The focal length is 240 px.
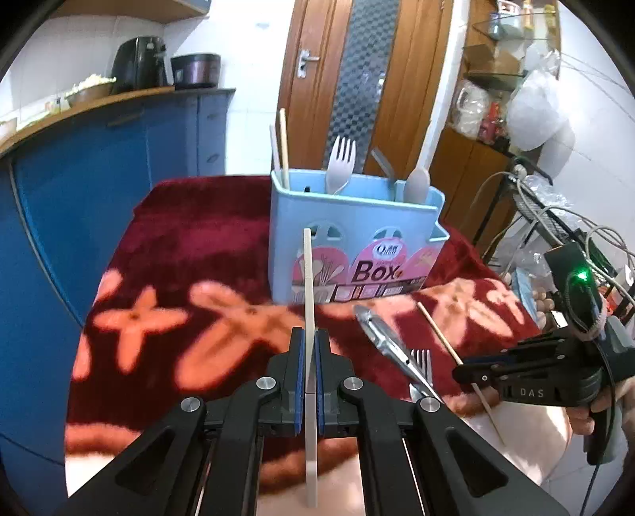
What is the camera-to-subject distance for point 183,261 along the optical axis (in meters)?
0.26

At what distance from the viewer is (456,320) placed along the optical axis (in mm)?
243

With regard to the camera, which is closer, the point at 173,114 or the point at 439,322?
the point at 439,322

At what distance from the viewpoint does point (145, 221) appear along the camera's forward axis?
0.29 metres

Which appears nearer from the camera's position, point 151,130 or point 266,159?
point 151,130

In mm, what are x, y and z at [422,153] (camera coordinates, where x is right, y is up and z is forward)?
(672, 718, 1259)

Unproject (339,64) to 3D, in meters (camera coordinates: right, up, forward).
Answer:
(0.148, 1.110, 0.960)

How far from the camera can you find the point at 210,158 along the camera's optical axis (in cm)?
111.3

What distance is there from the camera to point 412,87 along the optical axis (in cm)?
100.0

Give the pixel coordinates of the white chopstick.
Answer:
[308,278]

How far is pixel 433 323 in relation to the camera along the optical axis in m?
0.23

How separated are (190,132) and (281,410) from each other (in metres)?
1.09

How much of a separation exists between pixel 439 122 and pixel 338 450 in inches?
60.91

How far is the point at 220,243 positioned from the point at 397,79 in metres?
1.37

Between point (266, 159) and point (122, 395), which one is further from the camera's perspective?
point (266, 159)

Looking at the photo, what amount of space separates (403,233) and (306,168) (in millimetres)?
1321

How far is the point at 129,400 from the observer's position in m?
0.13

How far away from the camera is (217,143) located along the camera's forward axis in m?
1.13
